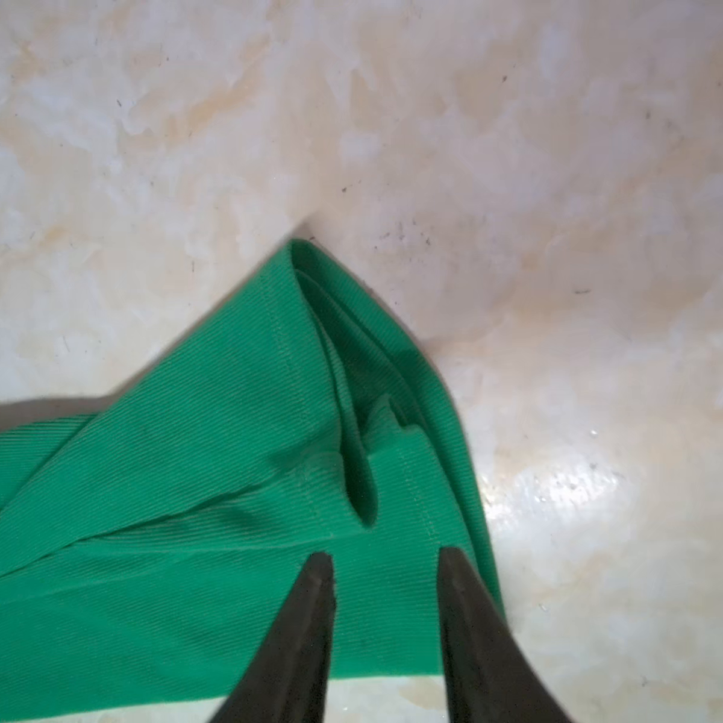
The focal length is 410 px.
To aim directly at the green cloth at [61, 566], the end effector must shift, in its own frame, down.
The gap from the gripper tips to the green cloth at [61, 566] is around 188 mm.
